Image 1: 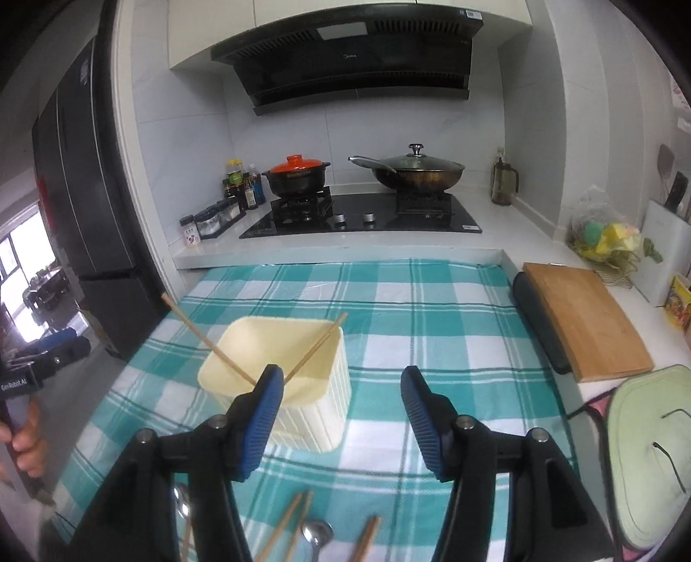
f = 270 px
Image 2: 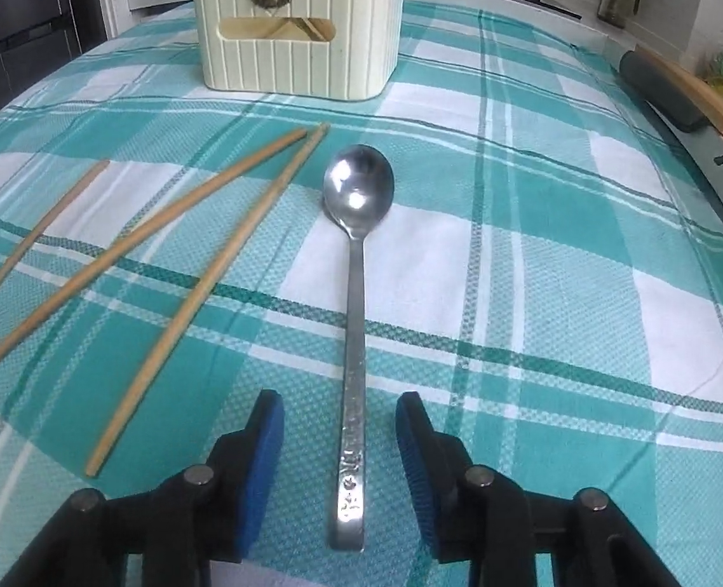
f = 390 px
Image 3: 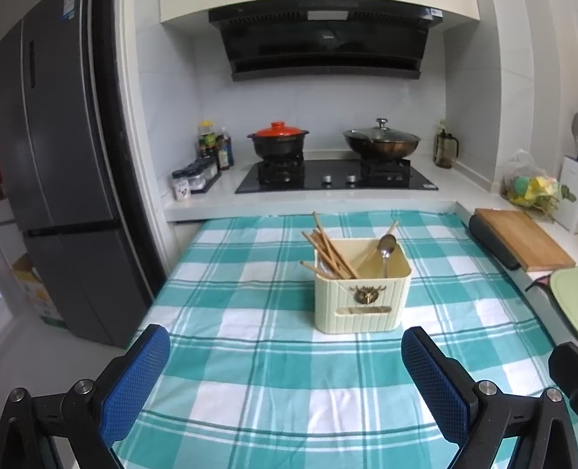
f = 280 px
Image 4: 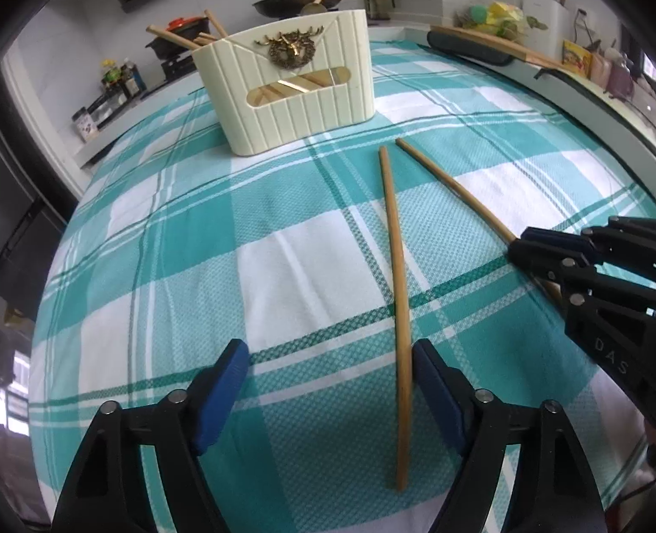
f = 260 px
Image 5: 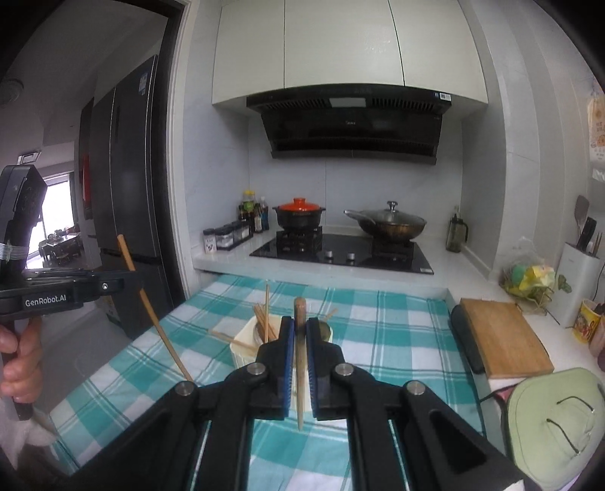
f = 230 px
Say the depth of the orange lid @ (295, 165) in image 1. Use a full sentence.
The orange lid @ (295, 165) in image 1 lies at roughly 81.1 centimeters from the camera.
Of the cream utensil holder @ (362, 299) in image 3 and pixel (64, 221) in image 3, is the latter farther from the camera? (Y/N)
Y
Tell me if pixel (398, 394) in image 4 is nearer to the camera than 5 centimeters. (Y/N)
N
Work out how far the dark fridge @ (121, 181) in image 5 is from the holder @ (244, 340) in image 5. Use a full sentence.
The distance of the dark fridge @ (121, 181) in image 5 from the holder @ (244, 340) in image 5 is about 112.2 centimeters.
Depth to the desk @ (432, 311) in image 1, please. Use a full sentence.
The estimated depth of the desk @ (432, 311) in image 1 from the camera is 50.5 centimeters.
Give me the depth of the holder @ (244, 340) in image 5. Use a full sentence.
From where the picture was taken, the holder @ (244, 340) in image 5 is about 40.3 centimeters away.
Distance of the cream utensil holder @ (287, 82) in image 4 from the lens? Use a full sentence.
The cream utensil holder @ (287, 82) in image 4 appears at a camera distance of 18.7 centimeters.
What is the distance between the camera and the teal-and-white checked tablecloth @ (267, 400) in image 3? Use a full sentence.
The camera sees the teal-and-white checked tablecloth @ (267, 400) in image 3 at a depth of 35.9 centimeters.
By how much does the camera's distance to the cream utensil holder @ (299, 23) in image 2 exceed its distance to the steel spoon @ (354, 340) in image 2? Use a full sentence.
The camera's distance to the cream utensil holder @ (299, 23) in image 2 is greater than its distance to the steel spoon @ (354, 340) in image 2 by 8.8 centimeters.
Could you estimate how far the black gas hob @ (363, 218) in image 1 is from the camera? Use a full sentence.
Along the camera's viewing axis, the black gas hob @ (363, 218) in image 1 is 76.3 centimeters out.
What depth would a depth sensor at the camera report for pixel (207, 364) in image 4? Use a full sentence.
The estimated depth of pixel (207, 364) in image 4 from the camera is 12.7 centimeters.
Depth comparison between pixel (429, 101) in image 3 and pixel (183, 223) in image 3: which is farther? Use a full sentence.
Comparing how far pixel (429, 101) in image 3 and pixel (183, 223) in image 3 are from the camera, the farther is pixel (429, 101) in image 3.
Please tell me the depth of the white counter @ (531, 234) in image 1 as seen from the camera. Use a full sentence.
The white counter @ (531, 234) in image 1 sits 63.8 centimeters from the camera.
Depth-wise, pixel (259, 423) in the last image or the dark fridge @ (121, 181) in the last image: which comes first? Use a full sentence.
Between the dark fridge @ (121, 181) in the last image and pixel (259, 423) in the last image, the nearer to the camera turns out to be pixel (259, 423) in the last image.
